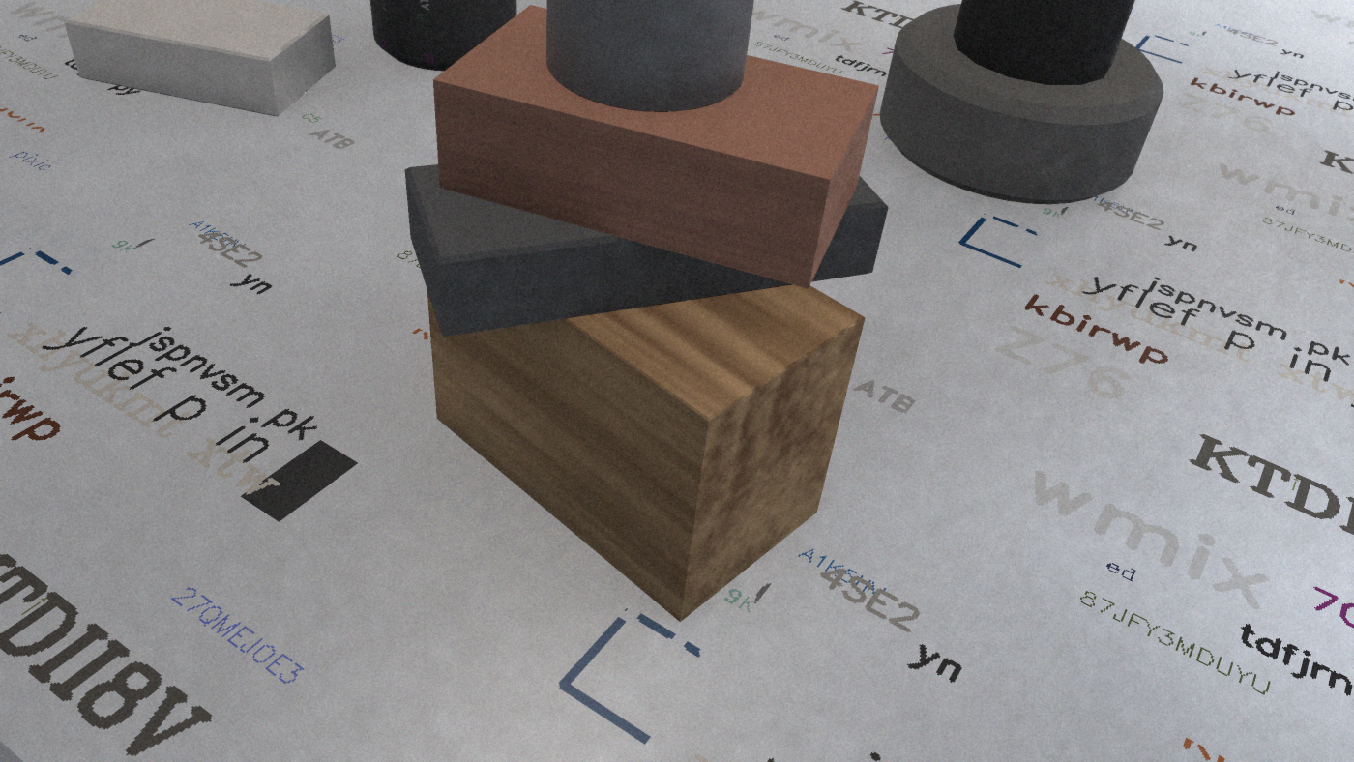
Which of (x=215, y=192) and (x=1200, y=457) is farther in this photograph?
(x=215, y=192)

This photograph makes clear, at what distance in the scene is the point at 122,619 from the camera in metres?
0.210

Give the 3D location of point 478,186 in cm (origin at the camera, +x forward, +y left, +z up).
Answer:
(19.7, 3.6, 3.5)

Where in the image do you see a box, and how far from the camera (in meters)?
[205, 49], 0.352 meters

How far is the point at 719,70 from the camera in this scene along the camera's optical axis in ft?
0.606

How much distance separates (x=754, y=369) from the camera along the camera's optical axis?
195 millimetres

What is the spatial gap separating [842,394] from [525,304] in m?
0.068

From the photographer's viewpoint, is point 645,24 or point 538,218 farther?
point 538,218

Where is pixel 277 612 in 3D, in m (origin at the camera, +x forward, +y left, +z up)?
(0.214, 0.078, -0.045)

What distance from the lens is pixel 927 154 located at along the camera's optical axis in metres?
0.364

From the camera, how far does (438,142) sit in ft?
0.638

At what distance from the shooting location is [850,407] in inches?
10.85

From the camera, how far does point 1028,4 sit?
1.106ft

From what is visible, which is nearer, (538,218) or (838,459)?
(538,218)

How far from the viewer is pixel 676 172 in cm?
18.1

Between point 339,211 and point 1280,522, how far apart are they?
0.264 meters

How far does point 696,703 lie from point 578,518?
47mm
